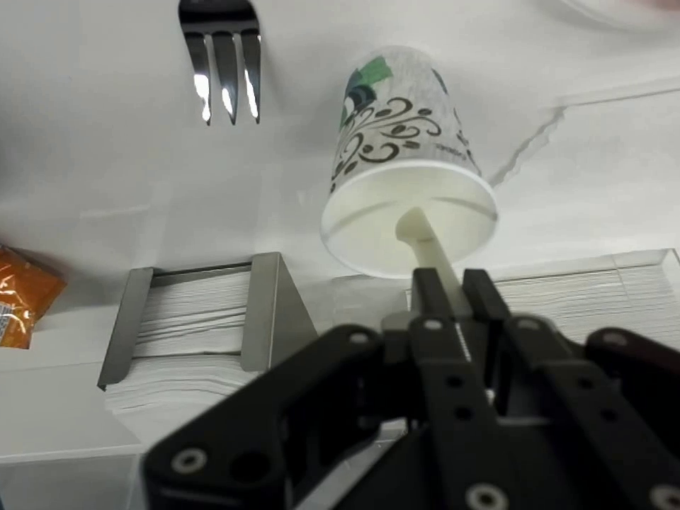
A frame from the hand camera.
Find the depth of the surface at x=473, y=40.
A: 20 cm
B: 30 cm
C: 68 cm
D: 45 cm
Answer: B
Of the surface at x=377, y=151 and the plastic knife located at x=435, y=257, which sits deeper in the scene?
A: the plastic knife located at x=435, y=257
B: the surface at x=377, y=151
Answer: B
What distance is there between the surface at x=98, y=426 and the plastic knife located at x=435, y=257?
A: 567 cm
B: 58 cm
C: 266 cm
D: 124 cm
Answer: B
